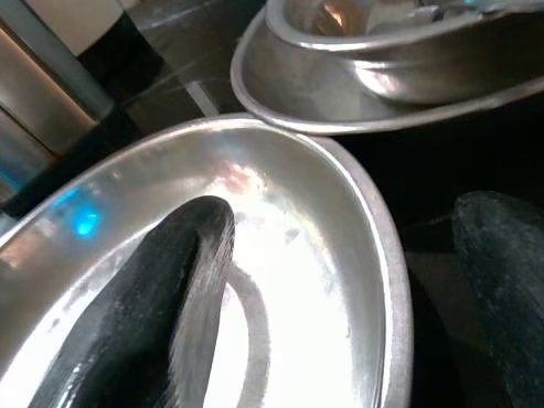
> Can you tell me whether point 210,238 or point 411,21 is closer to the camera?
a. point 411,21
b. point 210,238
b.
> Point 337,253 is how far from the camera?
a. 22.7 cm
b. 13.8 cm
b.
> i need the depth for point 108,11
a. 19.1 cm
b. 9.5 cm
c. 38.2 cm
d. 4.7 cm
c.
> Please tell me the depth of point 521,68 as seen from the camera.
a. 12.4 cm
b. 6.1 cm
a.
